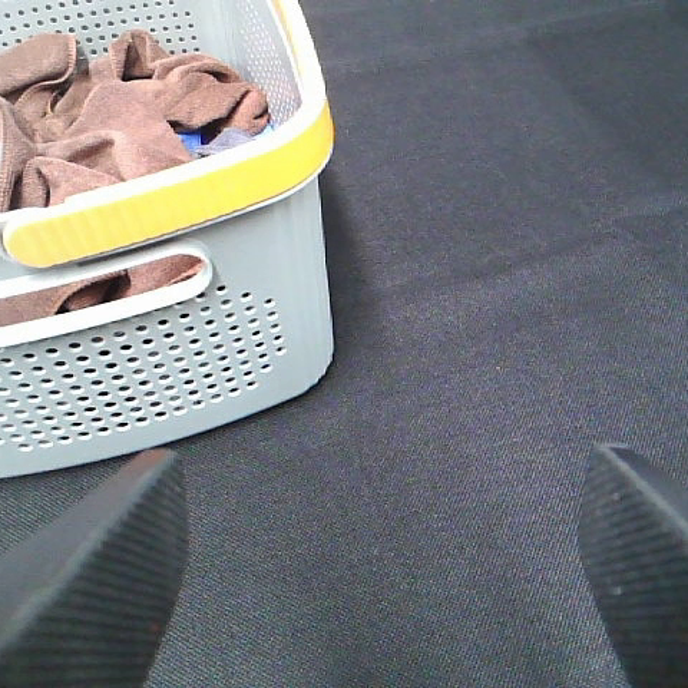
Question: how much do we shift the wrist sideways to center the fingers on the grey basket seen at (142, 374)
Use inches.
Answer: left: 4.6 inches

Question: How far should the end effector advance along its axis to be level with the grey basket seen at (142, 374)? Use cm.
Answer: 22.0 centimetres

